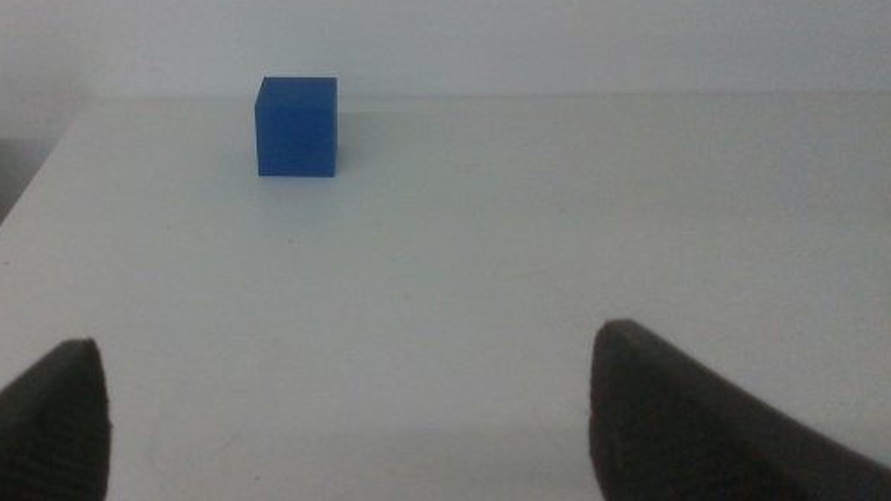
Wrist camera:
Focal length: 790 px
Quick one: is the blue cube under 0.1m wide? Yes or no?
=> Yes.
